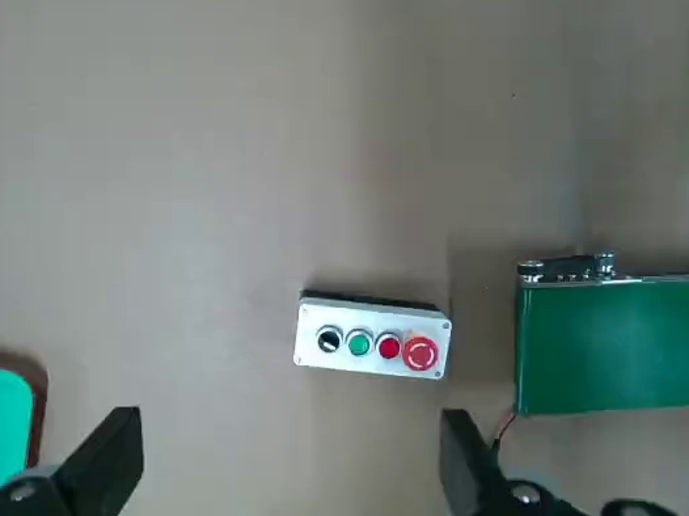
Depth of the control box at (372,335) from the viewer? Measure in centimetres.
Answer: 56.2cm
depth of point (658,283)
Measure in centimetres.
Answer: 58.5cm
From this vantage point, how far off is point (626,447)? Measure in centimetres.
Answer: 68.8cm
